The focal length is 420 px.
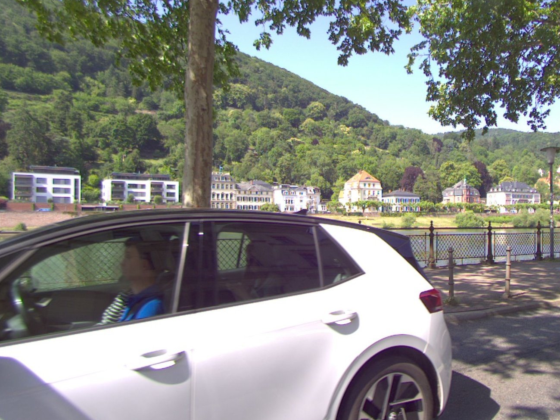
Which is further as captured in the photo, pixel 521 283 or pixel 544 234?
pixel 544 234

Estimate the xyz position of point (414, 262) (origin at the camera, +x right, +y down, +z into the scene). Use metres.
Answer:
(0.89, 0.34, 2.73)

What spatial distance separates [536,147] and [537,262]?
4.15 metres

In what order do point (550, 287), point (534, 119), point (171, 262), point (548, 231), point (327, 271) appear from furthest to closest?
point (534, 119)
point (548, 231)
point (550, 287)
point (327, 271)
point (171, 262)

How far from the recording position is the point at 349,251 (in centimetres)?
304

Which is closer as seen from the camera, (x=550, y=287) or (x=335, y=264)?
(x=335, y=264)

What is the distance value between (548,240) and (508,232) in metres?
1.48

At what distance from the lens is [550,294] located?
7.16 metres

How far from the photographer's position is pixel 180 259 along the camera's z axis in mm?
3081

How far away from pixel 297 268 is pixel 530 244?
43.7 ft

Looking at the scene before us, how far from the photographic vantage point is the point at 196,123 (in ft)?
22.6

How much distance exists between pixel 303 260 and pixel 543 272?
29.9ft

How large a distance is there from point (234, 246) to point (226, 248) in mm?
174

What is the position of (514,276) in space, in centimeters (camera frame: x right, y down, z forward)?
(545, 149, 935)

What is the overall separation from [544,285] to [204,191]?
22.4 feet

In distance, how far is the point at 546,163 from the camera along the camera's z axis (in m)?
13.4

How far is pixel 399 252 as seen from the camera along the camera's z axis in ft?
8.89

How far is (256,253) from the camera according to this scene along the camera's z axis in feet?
7.59

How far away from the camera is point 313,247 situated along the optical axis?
11.6 ft

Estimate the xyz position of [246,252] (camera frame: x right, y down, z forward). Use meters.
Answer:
(-0.19, 0.24, 2.48)

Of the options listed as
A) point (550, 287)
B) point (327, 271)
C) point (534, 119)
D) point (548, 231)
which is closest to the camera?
point (327, 271)

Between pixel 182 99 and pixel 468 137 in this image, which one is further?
pixel 468 137

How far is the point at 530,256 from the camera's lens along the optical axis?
13695mm
